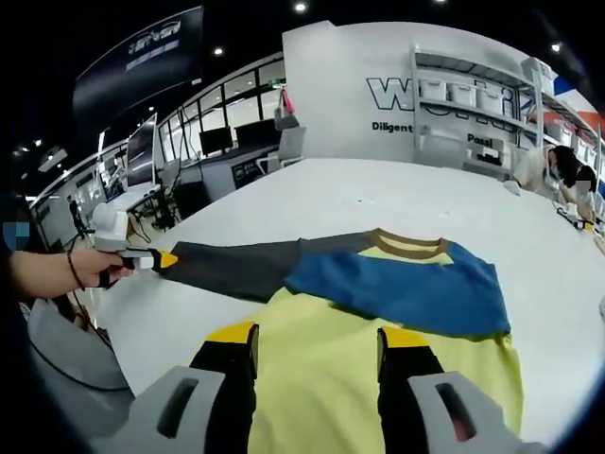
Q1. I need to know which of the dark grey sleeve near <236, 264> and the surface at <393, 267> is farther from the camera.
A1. dark grey sleeve near <236, 264>

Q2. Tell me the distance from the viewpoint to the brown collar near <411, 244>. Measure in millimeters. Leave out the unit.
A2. 317

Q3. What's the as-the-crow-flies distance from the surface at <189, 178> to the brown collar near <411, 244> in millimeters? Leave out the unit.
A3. 2790

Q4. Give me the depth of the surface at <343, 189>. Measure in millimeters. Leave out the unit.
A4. 589

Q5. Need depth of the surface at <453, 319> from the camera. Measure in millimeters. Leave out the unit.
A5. 178

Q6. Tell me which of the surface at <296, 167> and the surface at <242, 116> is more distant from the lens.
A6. surface at <242, 116>

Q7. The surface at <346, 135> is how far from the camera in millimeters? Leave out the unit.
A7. 2433

